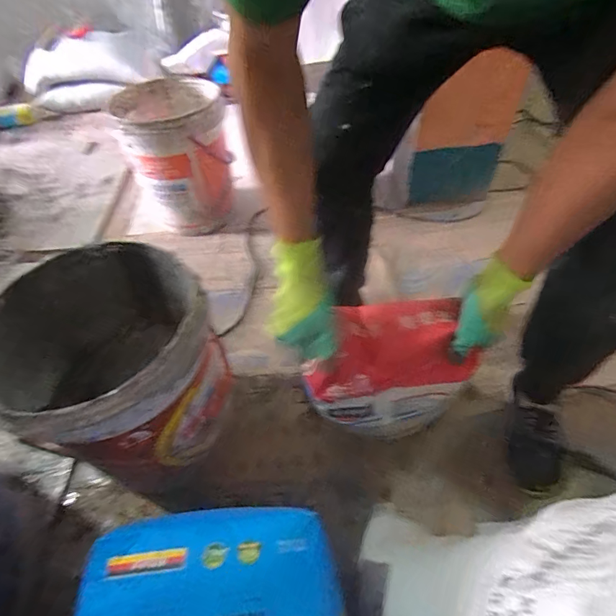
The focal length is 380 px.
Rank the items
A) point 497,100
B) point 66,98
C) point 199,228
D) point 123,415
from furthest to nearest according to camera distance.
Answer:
point 66,98, point 199,228, point 497,100, point 123,415

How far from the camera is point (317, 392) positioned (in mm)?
562

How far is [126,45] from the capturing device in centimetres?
156.9

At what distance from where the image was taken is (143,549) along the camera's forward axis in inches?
16.60

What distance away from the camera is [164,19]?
62.39 inches

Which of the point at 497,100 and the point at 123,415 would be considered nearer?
the point at 123,415

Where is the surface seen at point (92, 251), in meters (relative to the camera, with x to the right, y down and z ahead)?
(-0.355, -0.094, 0.623)

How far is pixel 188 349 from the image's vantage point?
0.49m

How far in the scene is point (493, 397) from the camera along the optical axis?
0.73 metres

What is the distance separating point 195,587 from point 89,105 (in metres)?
2.06

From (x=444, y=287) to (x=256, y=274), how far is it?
1.696ft

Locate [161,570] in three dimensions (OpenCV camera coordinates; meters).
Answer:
(-0.157, 0.281, 0.404)

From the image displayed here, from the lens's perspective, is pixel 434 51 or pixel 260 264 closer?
pixel 434 51

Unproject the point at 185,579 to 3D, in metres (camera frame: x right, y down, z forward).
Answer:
(-0.129, 0.286, 0.398)

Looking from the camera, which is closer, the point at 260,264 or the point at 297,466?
the point at 297,466

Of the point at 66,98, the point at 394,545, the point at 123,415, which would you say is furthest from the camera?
the point at 66,98

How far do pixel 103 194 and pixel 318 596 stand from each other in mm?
1335

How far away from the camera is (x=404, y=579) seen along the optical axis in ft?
1.51

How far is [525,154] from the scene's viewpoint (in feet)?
3.96

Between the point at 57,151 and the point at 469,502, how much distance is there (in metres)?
1.74

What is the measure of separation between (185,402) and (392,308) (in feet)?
1.08

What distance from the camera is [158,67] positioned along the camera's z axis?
1.66 metres
